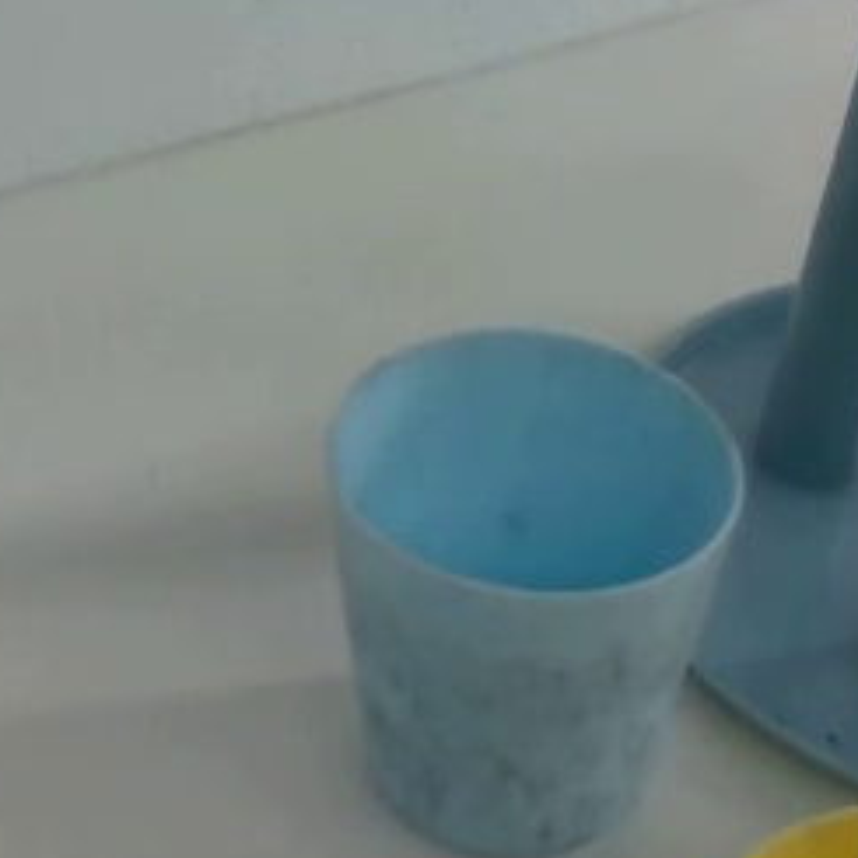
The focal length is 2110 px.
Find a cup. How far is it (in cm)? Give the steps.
Location: (534, 485)
Endpoints: (418, 832), (576, 342)
Size in pixels = sqrt((576 - 418)^2 + (832 - 342)^2) = 515 px
Actual size: about 10.7 cm
Depth = focal length * actual size / size in pixels = 2110 * 10.7 / 515 = 43.8 cm
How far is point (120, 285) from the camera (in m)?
0.60
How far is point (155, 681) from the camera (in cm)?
47.9
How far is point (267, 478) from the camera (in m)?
0.54
